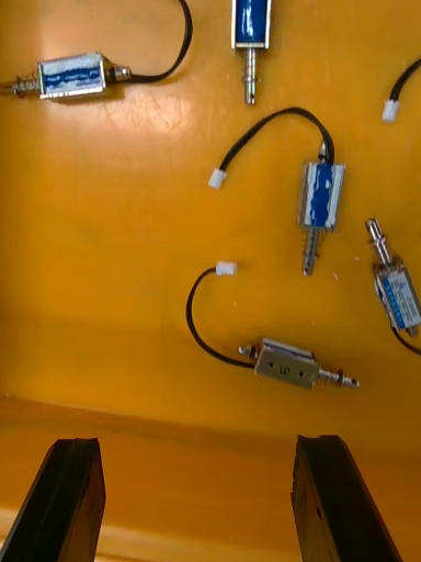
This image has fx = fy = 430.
the surface at (151,8) camera depth: 7.0 in.
nearer item, the surface at (165,400) vs the surface at (280,91): The surface at (280,91).
the surface at (388,446)–the surface at (146,406) distance: 5.1 in.
line length the surface at (165,400) to the surface at (151,8): 7.5 in.
larger camera distance the surface at (146,406) or the surface at (172,484): The surface at (146,406).
